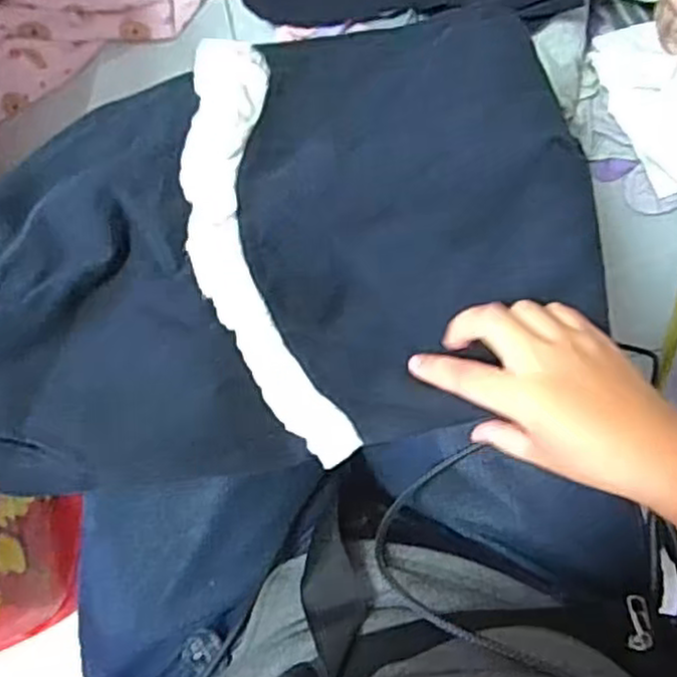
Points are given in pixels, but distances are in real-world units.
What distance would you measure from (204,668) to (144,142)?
29.9cm

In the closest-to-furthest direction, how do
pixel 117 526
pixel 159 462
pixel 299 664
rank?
pixel 299 664
pixel 159 462
pixel 117 526

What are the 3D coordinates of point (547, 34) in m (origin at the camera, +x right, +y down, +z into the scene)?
(0.237, -0.339, 0.778)

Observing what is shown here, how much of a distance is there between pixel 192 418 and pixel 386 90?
0.721 feet

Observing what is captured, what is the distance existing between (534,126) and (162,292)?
0.763 feet

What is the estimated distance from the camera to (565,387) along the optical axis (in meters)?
0.38

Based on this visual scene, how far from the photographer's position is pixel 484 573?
1.401 feet

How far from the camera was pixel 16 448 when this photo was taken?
1.344ft

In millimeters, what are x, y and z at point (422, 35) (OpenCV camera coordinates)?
(55, -190, 448)

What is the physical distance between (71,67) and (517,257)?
72.8 cm

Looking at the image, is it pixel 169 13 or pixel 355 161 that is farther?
pixel 169 13

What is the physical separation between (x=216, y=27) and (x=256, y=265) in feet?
2.17

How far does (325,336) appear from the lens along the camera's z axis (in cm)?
42.0

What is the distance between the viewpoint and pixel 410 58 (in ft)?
1.41

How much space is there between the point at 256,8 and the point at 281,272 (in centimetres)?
61.5

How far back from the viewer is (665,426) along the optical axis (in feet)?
1.17

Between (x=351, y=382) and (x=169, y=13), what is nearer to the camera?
(x=351, y=382)

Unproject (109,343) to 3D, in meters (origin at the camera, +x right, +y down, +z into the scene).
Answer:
(-0.123, 0.003, 0.417)

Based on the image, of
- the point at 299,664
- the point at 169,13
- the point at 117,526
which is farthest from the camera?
the point at 169,13

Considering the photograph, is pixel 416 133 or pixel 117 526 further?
pixel 117 526

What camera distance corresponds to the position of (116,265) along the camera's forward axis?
0.42m

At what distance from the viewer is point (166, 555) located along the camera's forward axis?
1.493 feet

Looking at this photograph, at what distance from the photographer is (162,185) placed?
411 millimetres
